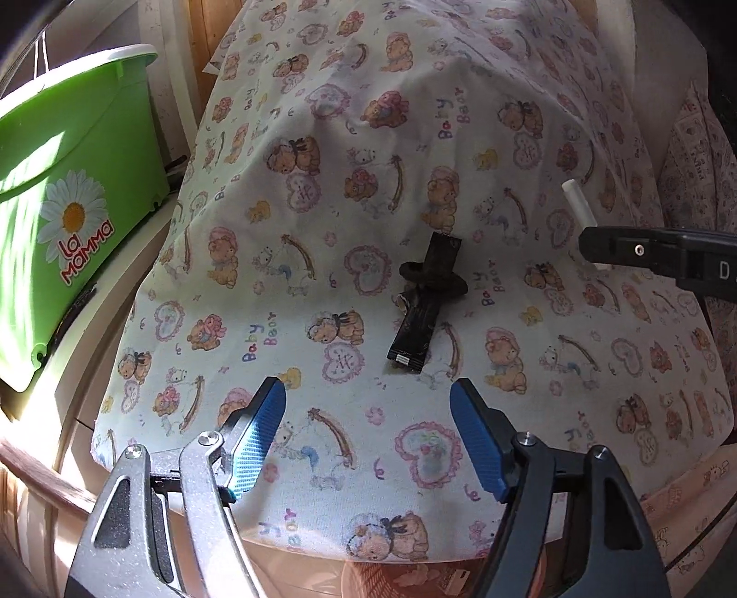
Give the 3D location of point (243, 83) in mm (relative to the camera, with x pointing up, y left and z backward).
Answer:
(238, 132, -210)

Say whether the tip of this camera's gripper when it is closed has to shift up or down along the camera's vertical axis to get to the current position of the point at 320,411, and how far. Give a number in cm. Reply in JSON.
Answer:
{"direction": "down", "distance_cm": 2.2}

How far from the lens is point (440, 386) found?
5.93 inches

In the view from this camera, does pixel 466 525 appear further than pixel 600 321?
No

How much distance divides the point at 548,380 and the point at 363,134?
19.8 cm

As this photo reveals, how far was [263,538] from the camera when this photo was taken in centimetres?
9.7

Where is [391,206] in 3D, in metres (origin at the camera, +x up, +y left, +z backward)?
(0.071, -0.017, -0.191)

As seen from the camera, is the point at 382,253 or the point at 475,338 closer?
the point at 475,338

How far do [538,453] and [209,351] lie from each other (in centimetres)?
19.7

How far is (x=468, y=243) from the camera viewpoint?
196mm

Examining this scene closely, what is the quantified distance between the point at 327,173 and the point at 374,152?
1.42 inches

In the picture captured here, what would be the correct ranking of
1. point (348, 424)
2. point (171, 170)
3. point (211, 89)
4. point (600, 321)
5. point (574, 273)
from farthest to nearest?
point (171, 170), point (211, 89), point (574, 273), point (600, 321), point (348, 424)

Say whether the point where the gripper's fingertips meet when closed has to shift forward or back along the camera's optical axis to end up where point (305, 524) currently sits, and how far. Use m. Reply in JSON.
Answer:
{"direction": "back", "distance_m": 0.027}

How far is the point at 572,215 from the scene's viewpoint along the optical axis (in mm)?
185

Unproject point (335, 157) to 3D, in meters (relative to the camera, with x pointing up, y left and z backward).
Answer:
(0.103, 0.021, -0.175)

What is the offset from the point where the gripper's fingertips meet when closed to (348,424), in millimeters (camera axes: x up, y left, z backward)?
(-27, 9, -9)

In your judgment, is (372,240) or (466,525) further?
(372,240)

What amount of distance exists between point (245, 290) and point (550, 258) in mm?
248

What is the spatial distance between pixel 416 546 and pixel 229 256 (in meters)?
0.219

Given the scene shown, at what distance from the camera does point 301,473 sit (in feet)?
0.399

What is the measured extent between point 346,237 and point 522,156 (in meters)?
0.145

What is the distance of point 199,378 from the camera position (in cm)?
16.3

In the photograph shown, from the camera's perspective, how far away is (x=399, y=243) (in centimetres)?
19.9

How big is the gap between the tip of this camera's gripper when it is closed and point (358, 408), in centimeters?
2.5

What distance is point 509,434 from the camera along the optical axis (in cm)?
7.4

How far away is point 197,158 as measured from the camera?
0.246 metres

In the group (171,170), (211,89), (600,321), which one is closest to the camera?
(600,321)
